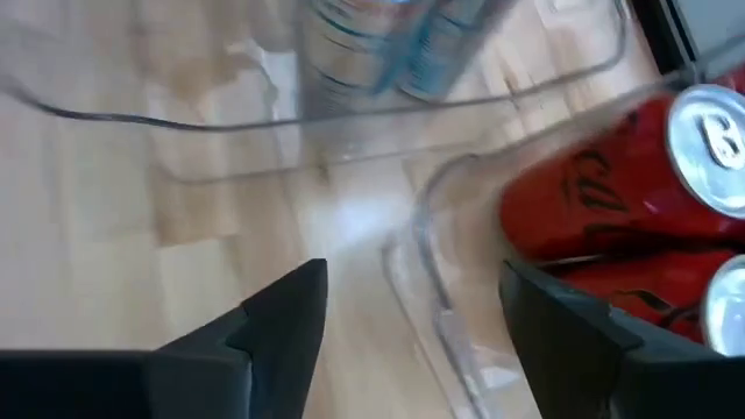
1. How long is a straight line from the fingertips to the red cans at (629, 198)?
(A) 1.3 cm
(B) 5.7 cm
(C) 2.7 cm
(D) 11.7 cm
D
